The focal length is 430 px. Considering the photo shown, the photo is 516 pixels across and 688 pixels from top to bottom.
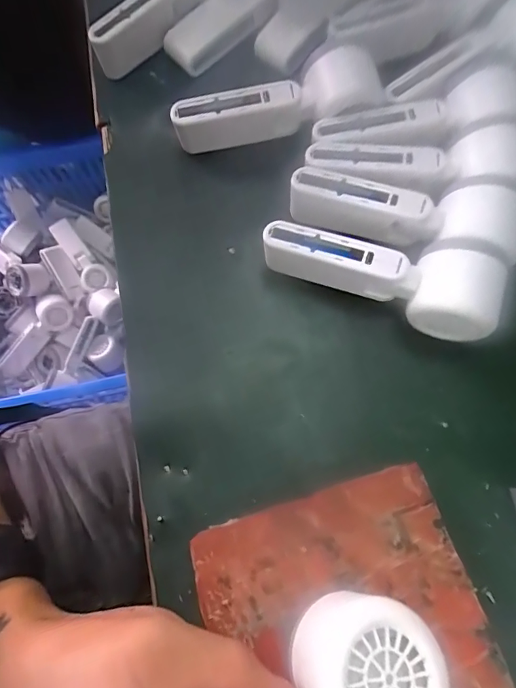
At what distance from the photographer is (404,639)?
0.603ft

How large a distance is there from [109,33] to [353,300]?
293mm

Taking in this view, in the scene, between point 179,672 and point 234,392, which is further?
point 234,392

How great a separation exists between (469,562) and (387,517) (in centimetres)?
8.0

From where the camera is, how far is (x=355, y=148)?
0.319m

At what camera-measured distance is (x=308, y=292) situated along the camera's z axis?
1.088 ft

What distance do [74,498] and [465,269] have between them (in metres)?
0.390

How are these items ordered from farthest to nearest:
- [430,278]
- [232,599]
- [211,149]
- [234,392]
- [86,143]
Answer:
[86,143]
[211,149]
[234,392]
[430,278]
[232,599]

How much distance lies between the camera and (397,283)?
29.2cm

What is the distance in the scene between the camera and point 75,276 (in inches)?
30.57

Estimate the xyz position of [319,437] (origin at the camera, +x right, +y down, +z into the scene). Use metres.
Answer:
(0.043, 0.066, 0.304)

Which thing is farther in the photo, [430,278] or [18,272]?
[18,272]

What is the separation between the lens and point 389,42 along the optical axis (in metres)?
0.358

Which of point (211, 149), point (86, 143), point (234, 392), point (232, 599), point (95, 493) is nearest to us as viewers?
point (232, 599)

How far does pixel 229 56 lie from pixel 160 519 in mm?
389

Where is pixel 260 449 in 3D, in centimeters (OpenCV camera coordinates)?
(0.2, 7.4, 30.2)

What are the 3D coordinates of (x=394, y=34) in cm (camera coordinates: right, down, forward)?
(11.5, -26.0, 36.0)

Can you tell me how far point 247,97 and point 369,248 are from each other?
0.155 m

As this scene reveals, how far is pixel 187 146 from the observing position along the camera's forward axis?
1.161 feet

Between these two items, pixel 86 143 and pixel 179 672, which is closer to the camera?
pixel 179 672

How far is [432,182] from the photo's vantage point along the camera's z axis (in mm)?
314

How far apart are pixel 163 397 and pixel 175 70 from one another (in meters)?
0.281

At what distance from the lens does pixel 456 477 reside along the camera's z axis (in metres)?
0.292
